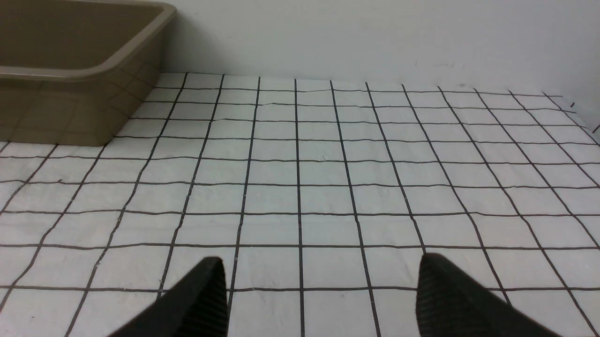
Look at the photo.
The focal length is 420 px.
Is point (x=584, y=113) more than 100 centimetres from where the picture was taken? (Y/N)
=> N.
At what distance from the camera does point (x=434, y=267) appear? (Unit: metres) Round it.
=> Approximately 0.10 metres.
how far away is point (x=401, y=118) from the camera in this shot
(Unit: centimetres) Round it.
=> Approximately 50 centimetres.
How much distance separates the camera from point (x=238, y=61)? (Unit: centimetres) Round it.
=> Approximately 57 centimetres.
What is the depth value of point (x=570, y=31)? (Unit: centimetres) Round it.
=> Approximately 53 centimetres.
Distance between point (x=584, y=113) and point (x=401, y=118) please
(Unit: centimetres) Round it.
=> Approximately 28 centimetres.
